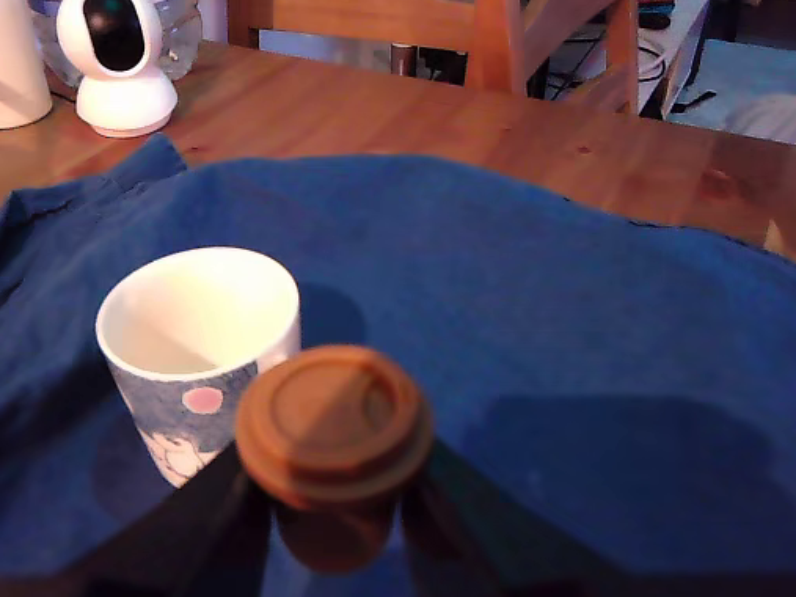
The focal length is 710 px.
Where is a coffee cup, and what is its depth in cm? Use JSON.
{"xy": [200, 352], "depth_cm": 32.3}
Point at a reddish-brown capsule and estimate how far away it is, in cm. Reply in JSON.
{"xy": [335, 434], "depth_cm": 10.2}
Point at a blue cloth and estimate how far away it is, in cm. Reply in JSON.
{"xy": [550, 308], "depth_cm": 36.6}
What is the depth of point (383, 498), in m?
0.10
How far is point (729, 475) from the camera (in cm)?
28.6
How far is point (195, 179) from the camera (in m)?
0.42
